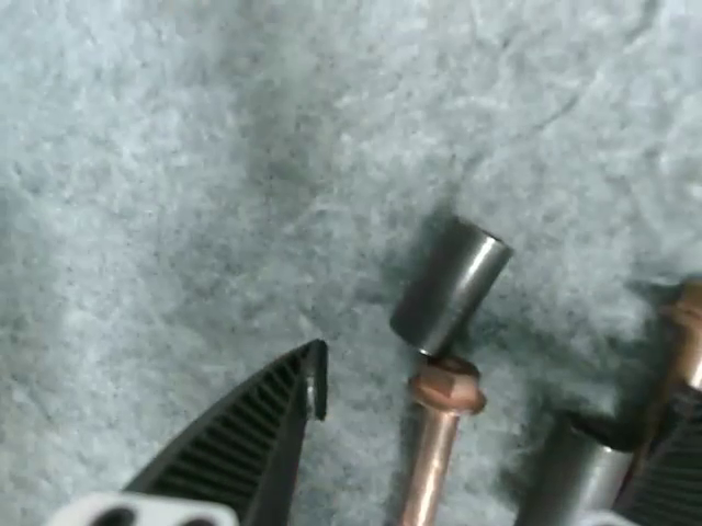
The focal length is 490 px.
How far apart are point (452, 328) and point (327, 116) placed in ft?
0.235

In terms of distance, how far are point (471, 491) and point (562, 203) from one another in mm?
80

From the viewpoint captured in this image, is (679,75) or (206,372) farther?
(206,372)

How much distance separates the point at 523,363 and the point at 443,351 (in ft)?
0.071

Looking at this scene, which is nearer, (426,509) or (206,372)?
(426,509)

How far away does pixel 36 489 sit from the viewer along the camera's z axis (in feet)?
0.640

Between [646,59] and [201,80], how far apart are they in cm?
12.8

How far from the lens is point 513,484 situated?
0.130 meters

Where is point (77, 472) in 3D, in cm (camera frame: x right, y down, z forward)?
(-10.7, 7.9, 18.6)

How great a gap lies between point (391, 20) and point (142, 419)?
0.154 metres

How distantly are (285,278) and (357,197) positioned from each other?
34 millimetres

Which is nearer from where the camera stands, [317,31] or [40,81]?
[317,31]

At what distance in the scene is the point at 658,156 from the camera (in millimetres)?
116

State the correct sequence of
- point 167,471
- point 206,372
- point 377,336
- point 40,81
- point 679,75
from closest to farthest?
point 167,471, point 679,75, point 377,336, point 206,372, point 40,81

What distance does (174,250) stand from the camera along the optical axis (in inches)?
6.58

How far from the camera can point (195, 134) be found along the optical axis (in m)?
0.163

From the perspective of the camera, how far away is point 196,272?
16.4 centimetres

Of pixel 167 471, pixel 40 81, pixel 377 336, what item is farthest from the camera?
pixel 40 81

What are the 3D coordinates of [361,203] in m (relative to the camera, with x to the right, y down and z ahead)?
(0.000, -0.017, 0.143)

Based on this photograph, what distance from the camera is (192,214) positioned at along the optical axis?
0.164m

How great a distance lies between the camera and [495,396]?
13.1 centimetres

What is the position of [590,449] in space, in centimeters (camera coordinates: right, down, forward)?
(5.2, 4.3, 11.3)

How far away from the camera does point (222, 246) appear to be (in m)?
0.161
